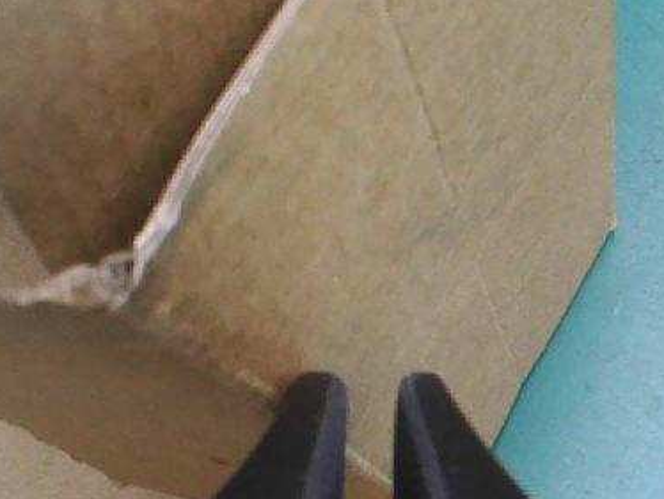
How much farther the surface at column 535, row 238 is than the surface at column 290, row 437 from the camera: 10.0 centimeters.
In the depth comparison of the surface at column 309, row 391 and the surface at column 521, row 393, the closer one is the surface at column 309, row 391.
How much farther the surface at column 551, row 173 is than the surface at column 434, row 441 from the camera: 9.0 centimeters.
By my estimate, the surface at column 311, row 59 is 10.0 centimeters from the camera.
